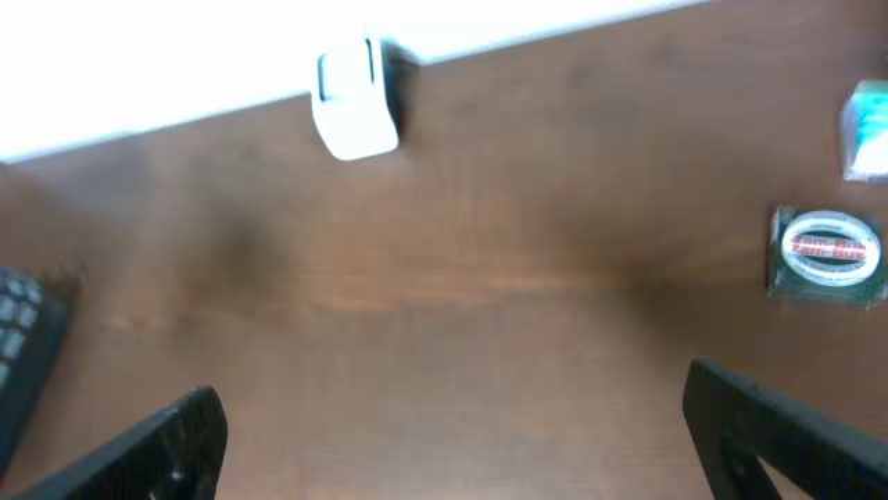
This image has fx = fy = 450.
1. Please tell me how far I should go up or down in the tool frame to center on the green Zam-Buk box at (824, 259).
Down 7.1 centimetres
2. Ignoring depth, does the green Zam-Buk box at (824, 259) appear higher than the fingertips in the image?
Yes
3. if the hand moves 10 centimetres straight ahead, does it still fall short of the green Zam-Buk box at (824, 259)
Yes
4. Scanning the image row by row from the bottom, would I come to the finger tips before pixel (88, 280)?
Yes
